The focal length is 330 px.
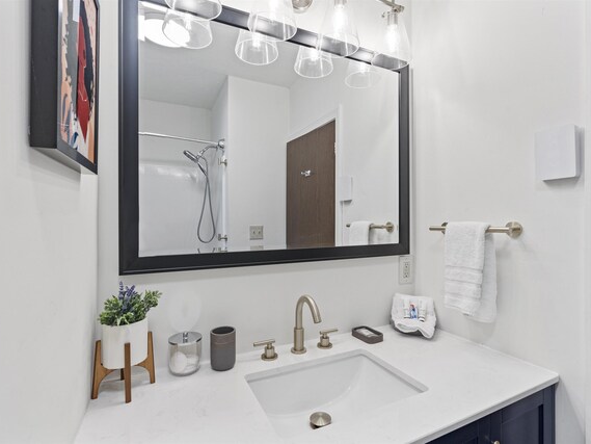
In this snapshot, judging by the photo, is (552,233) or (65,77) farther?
(552,233)

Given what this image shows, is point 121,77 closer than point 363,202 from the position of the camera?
Yes

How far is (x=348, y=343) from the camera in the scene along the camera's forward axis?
1259mm

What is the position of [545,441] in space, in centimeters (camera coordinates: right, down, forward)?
(76, 67, 100)

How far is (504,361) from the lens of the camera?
3.61 feet

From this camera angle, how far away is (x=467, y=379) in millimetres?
977

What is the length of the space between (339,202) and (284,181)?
0.26 meters

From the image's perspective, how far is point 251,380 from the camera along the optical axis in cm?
104

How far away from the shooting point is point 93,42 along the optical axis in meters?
0.80

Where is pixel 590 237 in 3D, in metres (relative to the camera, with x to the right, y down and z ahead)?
(0.83, 0.04, 0.93)

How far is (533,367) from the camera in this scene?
105 centimetres

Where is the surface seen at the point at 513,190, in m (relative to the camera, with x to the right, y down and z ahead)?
(0.75, -0.11, 1.13)

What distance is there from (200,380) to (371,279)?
0.77 metres

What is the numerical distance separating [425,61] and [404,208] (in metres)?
0.66

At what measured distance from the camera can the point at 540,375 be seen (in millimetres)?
996

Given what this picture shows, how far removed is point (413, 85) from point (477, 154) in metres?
0.48

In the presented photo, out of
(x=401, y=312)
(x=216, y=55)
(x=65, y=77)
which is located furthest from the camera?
(x=401, y=312)

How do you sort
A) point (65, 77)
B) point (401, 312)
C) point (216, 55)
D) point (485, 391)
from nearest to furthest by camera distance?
point (65, 77), point (485, 391), point (216, 55), point (401, 312)

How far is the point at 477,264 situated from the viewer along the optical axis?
1147mm

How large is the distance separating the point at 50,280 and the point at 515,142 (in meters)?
1.34

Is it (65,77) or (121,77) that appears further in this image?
(121,77)

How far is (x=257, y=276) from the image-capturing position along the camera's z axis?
119cm

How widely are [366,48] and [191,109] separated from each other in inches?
31.6
